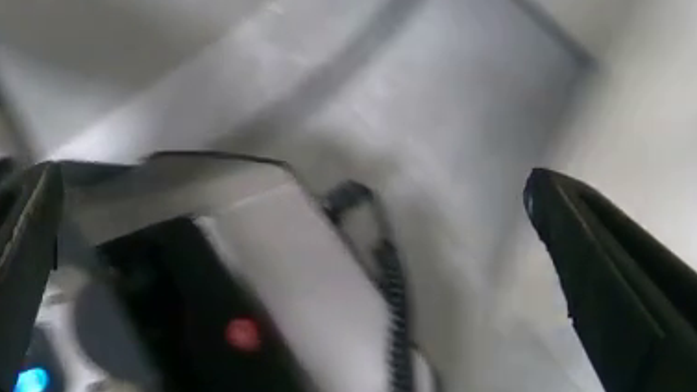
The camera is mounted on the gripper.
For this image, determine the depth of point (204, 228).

~80.0 cm

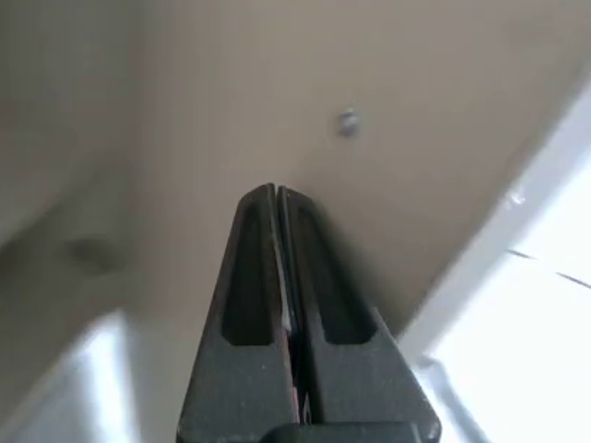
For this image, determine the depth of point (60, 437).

~62.4 cm

